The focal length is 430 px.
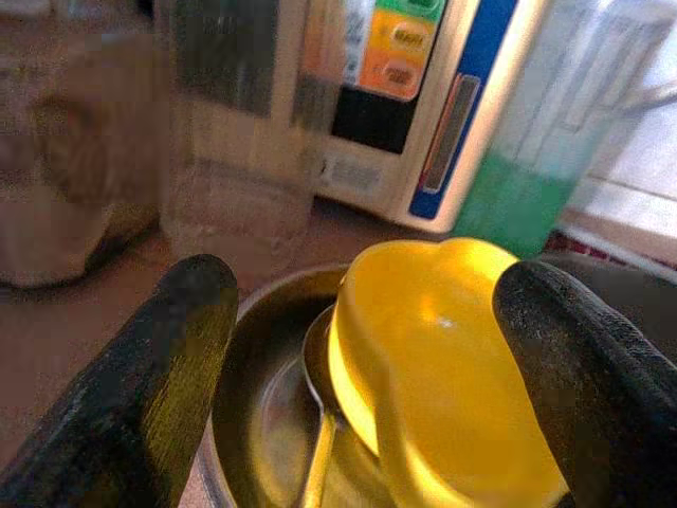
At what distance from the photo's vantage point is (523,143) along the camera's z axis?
23.6cm

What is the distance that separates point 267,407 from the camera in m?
0.165

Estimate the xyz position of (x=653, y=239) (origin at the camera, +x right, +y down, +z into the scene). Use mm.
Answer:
(302, -13, 408)

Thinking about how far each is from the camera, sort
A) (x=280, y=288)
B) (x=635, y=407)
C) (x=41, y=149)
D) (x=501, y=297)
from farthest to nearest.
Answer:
(x=280, y=288)
(x=41, y=149)
(x=501, y=297)
(x=635, y=407)

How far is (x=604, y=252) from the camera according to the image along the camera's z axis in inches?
14.61

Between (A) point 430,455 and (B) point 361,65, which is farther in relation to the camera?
(B) point 361,65

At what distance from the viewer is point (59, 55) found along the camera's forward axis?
0.483 ft

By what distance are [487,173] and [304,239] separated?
4.63 inches

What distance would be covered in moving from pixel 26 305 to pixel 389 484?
18.0cm

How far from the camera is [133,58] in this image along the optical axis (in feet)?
0.574

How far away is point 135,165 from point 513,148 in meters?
0.199

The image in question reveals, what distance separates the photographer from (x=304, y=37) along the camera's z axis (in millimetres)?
198

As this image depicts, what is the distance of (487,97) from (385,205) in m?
0.087

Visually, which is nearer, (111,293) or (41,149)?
(41,149)

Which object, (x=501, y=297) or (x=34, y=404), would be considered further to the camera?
(x=34, y=404)

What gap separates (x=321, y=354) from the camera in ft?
0.567

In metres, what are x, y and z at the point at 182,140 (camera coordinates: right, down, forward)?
(-0.078, -0.055, 0.208)

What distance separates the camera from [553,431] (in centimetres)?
7.7

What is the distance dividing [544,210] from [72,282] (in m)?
0.261

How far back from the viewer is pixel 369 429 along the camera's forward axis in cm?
13.0

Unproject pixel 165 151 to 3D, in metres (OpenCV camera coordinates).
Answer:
(-0.088, -0.051, 0.213)

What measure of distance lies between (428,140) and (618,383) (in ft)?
0.667

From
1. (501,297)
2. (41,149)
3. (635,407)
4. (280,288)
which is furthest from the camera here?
(280,288)
